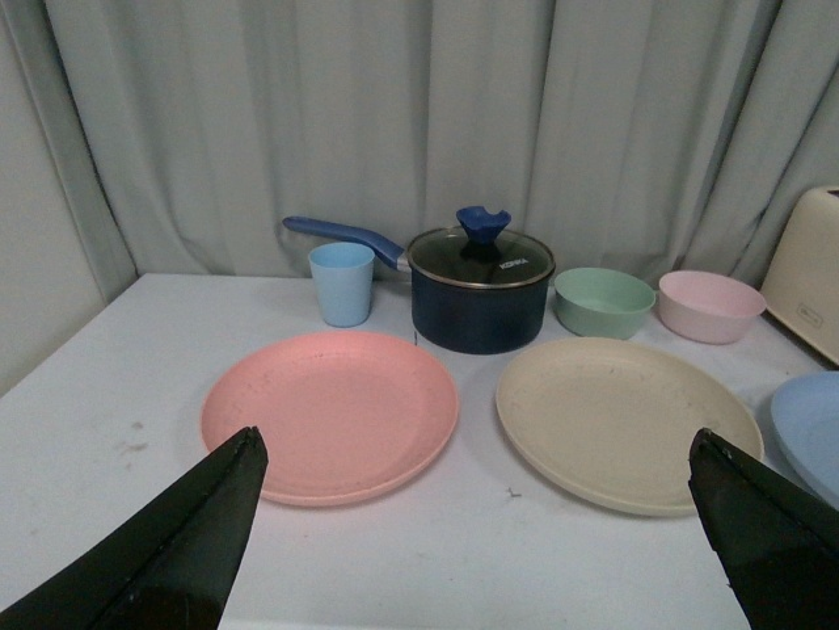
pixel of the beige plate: (627, 419)
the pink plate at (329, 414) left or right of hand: Left
